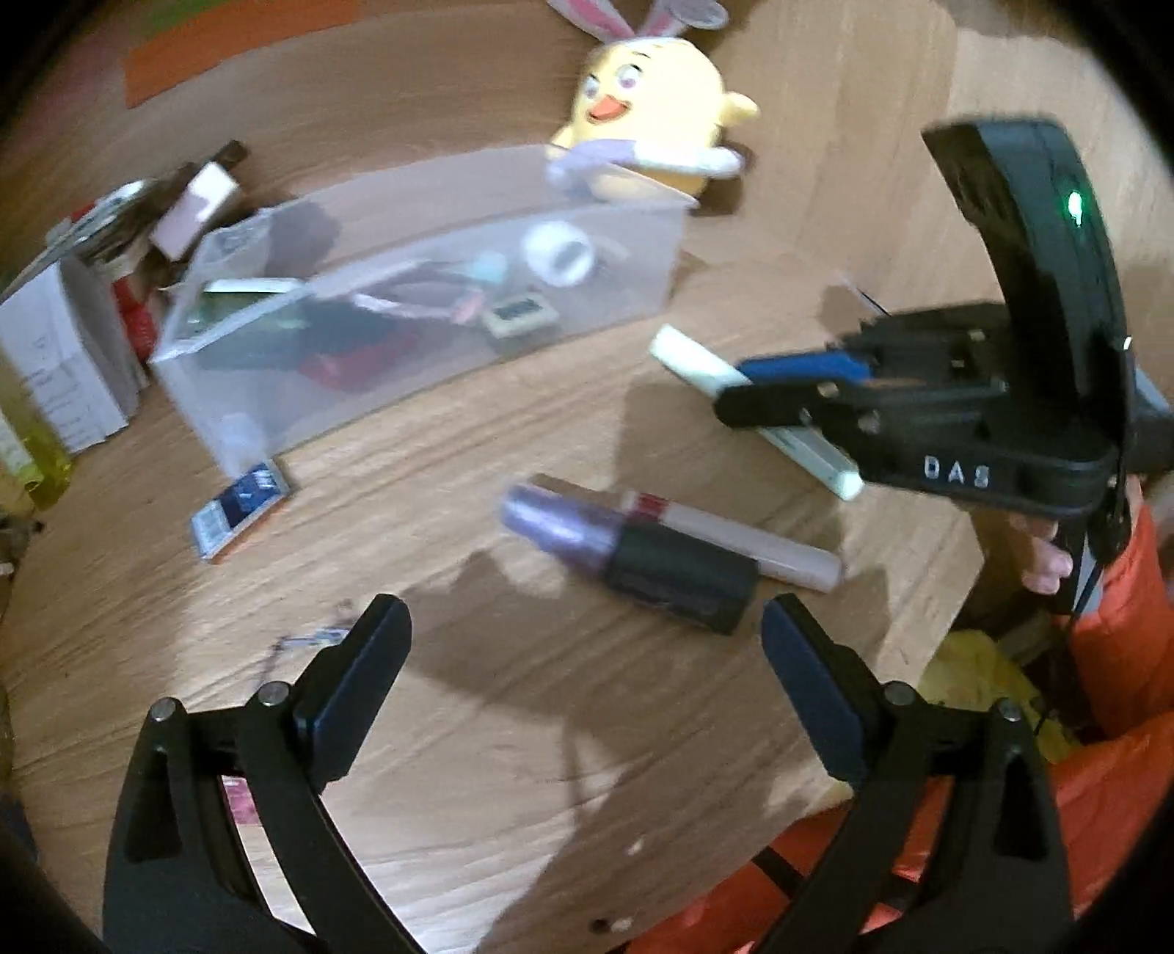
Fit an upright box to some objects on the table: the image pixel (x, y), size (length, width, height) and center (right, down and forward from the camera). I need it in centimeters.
black and purple tube: [712, 586], [8.5, 2.2, 2.6], [1.0, 2.7, 14.4] cm

